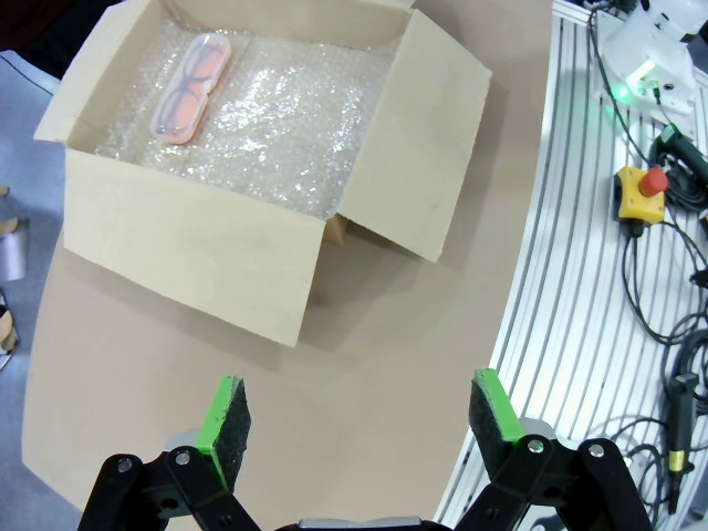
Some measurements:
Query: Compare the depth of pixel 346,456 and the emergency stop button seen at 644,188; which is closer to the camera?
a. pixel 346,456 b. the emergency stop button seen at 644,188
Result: a
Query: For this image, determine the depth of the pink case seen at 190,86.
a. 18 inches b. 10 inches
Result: a
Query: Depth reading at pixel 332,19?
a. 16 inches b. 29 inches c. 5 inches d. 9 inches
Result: a
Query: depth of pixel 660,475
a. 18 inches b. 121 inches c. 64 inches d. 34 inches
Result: a
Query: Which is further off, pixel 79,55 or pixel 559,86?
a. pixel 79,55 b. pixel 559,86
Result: b
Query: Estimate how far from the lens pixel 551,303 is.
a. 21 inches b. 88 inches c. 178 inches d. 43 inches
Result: a
